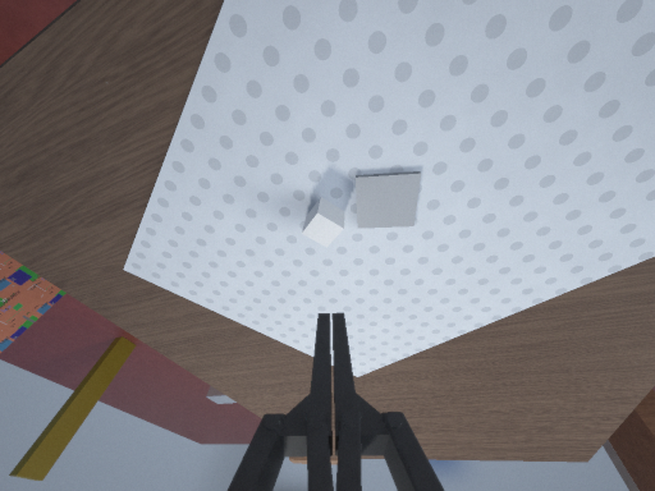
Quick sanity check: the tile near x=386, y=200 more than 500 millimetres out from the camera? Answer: No.
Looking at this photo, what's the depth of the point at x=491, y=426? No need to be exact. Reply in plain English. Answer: It's roughly 580 millimetres from the lens.
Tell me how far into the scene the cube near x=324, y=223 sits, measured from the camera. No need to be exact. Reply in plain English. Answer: It's 219 millimetres away.
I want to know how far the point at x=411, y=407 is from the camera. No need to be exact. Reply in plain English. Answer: Its depth is about 546 millimetres.
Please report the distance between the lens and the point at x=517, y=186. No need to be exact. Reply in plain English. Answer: About 212 millimetres.
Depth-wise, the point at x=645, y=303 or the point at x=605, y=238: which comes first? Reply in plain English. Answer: The point at x=605, y=238 is in front.
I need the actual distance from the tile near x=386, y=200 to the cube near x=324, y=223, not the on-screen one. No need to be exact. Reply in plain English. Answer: They're about 59 millimetres apart.
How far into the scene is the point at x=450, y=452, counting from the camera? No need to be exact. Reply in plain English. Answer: The point at x=450, y=452 sits about 741 millimetres away.
